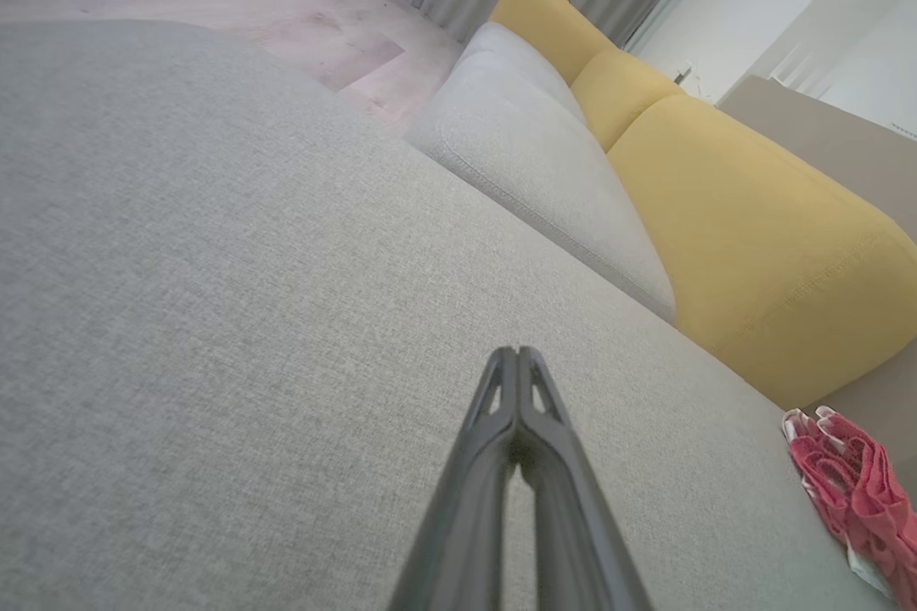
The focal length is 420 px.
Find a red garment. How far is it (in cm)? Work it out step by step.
Position in the image: (856, 490)
Edge pixels: (827, 527), (902, 490)
Size in the image = sqrt((902 - 827)^2 + (527 - 490)^2) = 84 px
True size: about 7.5 cm
Distance = focal length * true size / size in the image = 420 * 7.5 / 84 = 37.5 cm
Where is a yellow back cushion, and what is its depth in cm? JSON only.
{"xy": [799, 272], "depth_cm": 67.8}
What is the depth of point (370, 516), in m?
0.159
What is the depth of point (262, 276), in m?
0.193
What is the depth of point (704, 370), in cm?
47.4
